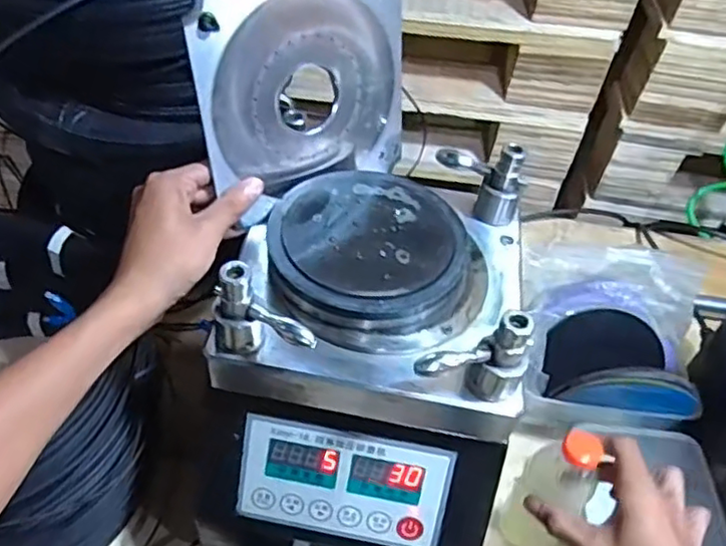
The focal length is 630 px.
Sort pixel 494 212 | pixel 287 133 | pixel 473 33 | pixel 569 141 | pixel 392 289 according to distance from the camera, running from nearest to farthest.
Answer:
1. pixel 392 289
2. pixel 287 133
3. pixel 494 212
4. pixel 473 33
5. pixel 569 141

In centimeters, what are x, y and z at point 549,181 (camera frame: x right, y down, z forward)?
(29.3, -14.4, 104.0)

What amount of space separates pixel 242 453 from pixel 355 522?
3.91 inches

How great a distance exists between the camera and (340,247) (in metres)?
0.466

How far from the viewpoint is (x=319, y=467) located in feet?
1.509

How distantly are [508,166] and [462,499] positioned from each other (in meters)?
0.257

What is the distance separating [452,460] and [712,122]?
0.689 m

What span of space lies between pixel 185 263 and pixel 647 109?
28.45 inches

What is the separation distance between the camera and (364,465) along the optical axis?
458 millimetres

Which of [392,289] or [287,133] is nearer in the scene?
[392,289]

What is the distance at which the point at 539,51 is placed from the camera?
0.870m

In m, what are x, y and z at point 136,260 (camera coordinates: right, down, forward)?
(-0.152, -0.008, 0.417)

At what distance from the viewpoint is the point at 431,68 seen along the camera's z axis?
1.040 m

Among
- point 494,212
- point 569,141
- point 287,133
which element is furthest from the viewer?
point 569,141

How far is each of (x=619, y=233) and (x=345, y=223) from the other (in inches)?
22.33

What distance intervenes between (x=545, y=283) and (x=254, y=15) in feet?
1.301

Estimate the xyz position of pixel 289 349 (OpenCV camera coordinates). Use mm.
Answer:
(-51, 53, 432)

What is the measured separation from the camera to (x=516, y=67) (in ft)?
2.931

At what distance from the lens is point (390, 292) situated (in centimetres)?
43.9

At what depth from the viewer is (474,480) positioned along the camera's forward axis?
45.7 centimetres

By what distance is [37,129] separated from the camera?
63.9cm

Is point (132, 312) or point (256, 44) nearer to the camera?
point (132, 312)
